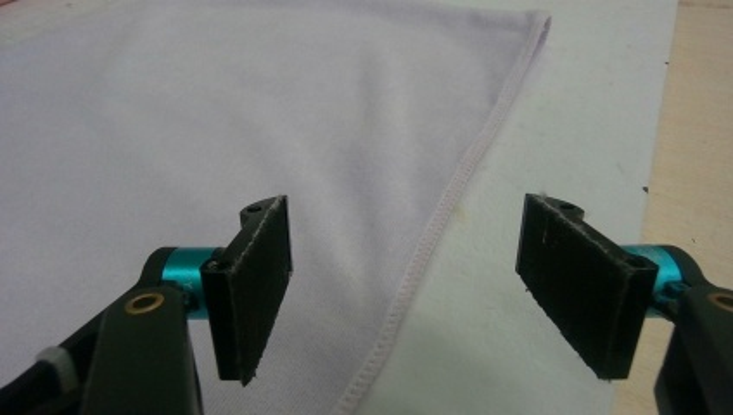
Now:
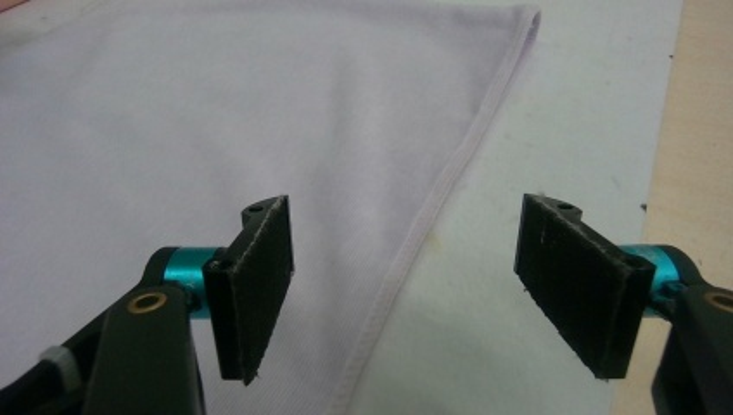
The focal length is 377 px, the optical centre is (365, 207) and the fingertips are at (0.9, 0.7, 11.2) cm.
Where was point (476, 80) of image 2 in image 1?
[493, 75]
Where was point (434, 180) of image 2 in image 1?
[459, 160]
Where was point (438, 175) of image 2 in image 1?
[462, 155]
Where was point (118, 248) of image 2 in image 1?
[166, 211]
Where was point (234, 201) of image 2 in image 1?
[273, 172]
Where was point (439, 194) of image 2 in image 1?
[465, 171]
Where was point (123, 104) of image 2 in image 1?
[159, 85]
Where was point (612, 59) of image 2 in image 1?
[614, 63]
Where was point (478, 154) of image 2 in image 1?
[496, 140]
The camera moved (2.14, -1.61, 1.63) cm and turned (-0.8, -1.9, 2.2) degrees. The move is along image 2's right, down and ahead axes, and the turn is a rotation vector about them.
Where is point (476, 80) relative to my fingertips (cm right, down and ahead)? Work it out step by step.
In image 1: (493, 75)
Lens distortion: small
Without the rotation = (493, 75) rotated by (0.8, 1.9, -2.2) degrees = (502, 62)
Disparity in x = 502 - 476 = 26 px
Pixels from centre = 502 - 365 = 137 px
Depth = (focal length * move right - pixels from centre * move ahead) / disparity = (377 * 2.14 - 137 * 1.63) / 26 = (806.78 - 223.31) / 26 = 583.47 / 26 = 22.4 cm
Right of the camera = (x - centre x) * depth / focal length = (476 - 365) * 22.4 / 377 = 6.6 cm
Down from the camera = (y - centre y) * depth / focal length = (80 - 207) * 22.4 / 377 = -7.5 cm
Offset = (right, down, depth) - fingertips = (6.6, -7.5, 22.4) - (0.9, 0.7, 11.2) = (5.7, -8.2, 11.2) cm
Is that point where the fingertips would close? no
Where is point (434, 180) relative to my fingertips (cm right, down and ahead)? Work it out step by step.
In image 1: (459, 160)
Lens distortion: small
Without the rotation = (459, 160) rotated by (0.8, 1.9, -2.2) degrees = (471, 150)
Disparity in x = 471 - 434 = 37 px
Pixels from centre = 471 - 365 = 106 px
Depth = (focal length * move right - pixels from centre * move ahead) / disparity = (377 * 2.14 - 106 * 1.63) / 37 = (806.78 - 172.78) / 37 = 634 / 37 = 17.1 cm
Right of the camera = (x - centre x) * depth / focal length = (434 - 365) * 17.1 / 377 = 3.1 cm
Down from the camera = (y - centre y) * depth / focal length = (180 - 207) * 17.1 / 377 = -1.2 cm
Offset = (right, down, depth) - fingertips = (3.1, -1.2, 17.1) - (0.9, 0.7, 11.2) = (2.2, -1.9, 5.9) cm
Is that point where the fingertips would close? no
